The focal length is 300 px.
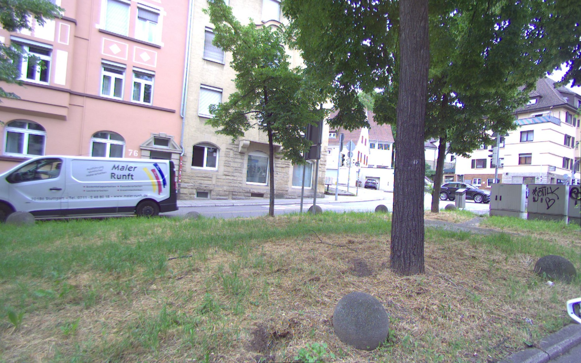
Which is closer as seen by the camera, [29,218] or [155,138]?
[29,218]

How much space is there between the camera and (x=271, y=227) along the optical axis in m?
6.61

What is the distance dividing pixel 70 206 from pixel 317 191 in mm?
15355

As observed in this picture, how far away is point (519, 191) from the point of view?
11.9 metres

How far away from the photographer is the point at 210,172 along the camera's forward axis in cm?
1764

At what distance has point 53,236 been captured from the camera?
5194mm

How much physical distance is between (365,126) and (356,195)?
17.4 m

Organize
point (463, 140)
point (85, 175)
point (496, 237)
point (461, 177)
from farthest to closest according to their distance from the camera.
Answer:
point (461, 177)
point (463, 140)
point (85, 175)
point (496, 237)

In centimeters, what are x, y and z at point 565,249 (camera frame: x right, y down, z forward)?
(538, 125, 588)

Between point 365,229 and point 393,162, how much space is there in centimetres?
265

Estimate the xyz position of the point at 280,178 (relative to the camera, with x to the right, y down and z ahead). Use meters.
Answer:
(-0.84, -0.32, 19.94)

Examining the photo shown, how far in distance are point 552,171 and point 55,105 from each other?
53.1 meters

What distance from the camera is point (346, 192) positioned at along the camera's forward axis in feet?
84.3

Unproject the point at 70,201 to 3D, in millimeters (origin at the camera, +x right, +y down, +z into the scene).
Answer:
(-6251, 490, 8364)

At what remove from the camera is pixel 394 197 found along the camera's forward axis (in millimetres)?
4052

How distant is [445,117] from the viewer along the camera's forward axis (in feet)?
35.7

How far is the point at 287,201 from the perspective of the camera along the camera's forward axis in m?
17.4

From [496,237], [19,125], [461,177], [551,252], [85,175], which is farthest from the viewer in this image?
[461,177]

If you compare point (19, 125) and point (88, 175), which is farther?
point (19, 125)

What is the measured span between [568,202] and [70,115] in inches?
833

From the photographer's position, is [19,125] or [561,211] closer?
[561,211]

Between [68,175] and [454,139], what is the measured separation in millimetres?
12205

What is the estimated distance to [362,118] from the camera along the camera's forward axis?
6.02 metres
